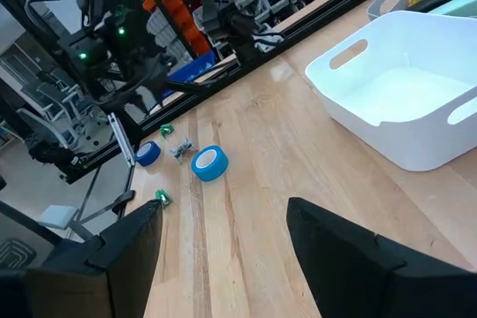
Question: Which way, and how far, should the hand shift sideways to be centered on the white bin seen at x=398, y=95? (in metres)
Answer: Estimate: 0.255 metres right.

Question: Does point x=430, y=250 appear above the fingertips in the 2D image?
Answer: No.

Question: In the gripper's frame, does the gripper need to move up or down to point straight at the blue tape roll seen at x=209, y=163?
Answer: It's down in the gripper's frame.

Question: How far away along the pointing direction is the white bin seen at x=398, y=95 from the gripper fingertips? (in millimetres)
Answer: Roughly 284 millimetres.

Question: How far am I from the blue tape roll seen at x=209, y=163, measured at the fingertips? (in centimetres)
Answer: 36.7 centimetres.

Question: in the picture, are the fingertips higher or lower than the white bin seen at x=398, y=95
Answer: The fingertips are lower in the picture.

